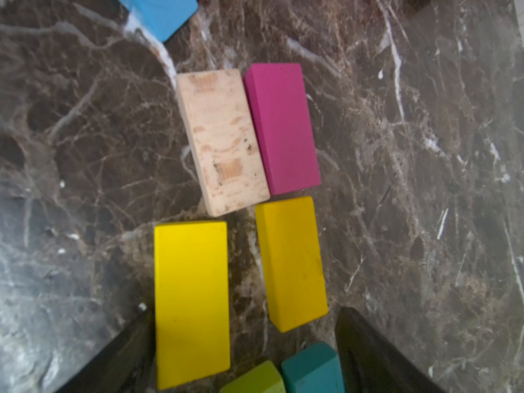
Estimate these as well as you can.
### You're trying to reach the bare-wood brick at pixel <223, 143>. Move left or right?
Left, judging by the image.

### remaining end effector advance to the bare-wood brick at pixel <223, 143> in m?
0.037 m from the fingertips.

